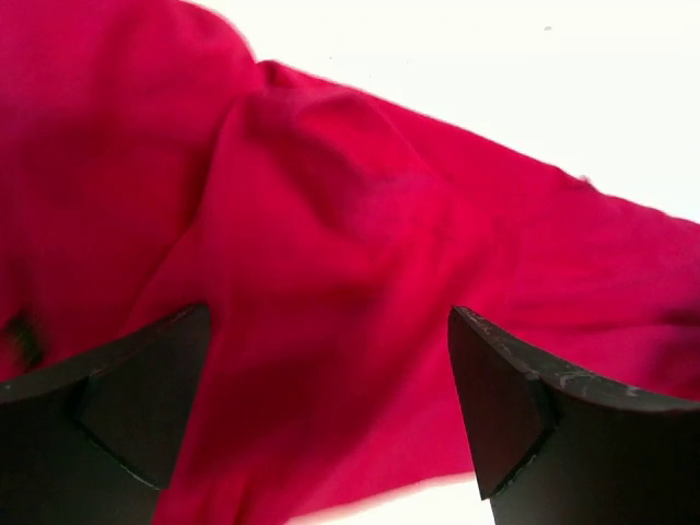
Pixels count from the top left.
Input: If you measured from the camera, would the surface at 576,461 or the surface at 468,493 be closer?
Output: the surface at 576,461
Input: Which is nearest the camera out of the surface at 220,479 and the surface at 108,93?
Output: the surface at 108,93
Input: Along the viewing direction, how far away is the surface at 638,366?
Output: 29.6 centimeters
Input: Find the distance between the surface at 593,96 and the camera.
Output: 23.4 centimeters
Input: What's the z-distance of the surface at 357,353 from the camera?
Output: 18.6 centimeters
Input: What is the distance between the surface at 357,353 and the surface at 576,461, measured point to point?
Output: 12.4 centimeters
Input: I'm wondering how far the surface at 468,493 is from the surface at 108,93.
Output: 29.6 centimeters
